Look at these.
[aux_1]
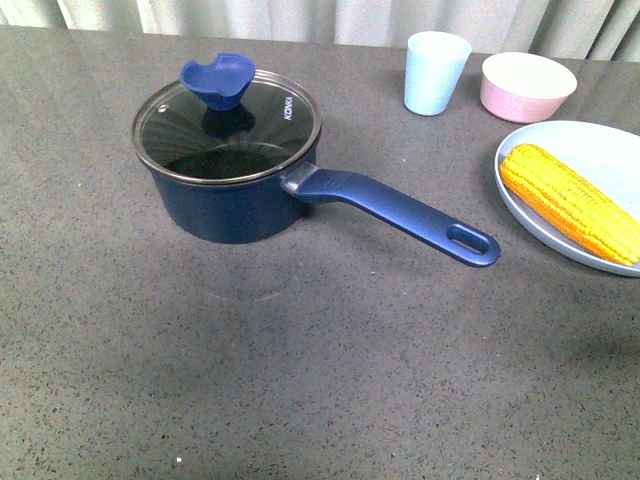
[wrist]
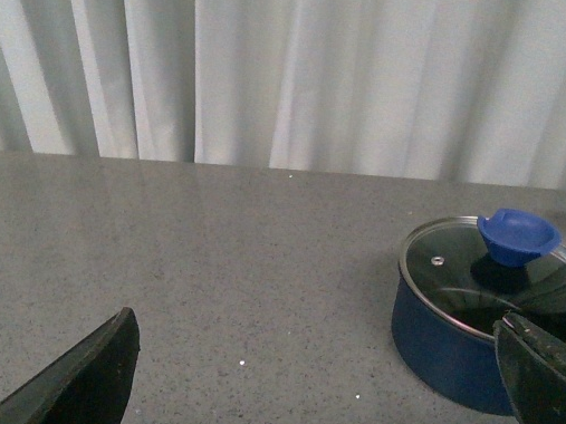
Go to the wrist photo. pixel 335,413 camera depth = 0.353 m
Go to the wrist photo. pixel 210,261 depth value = 0.528 m
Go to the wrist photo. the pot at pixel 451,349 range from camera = 0.342 m
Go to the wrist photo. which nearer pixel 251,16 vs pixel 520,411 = pixel 520,411
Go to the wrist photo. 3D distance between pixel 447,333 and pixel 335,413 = 0.110 m
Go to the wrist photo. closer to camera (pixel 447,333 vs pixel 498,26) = pixel 447,333
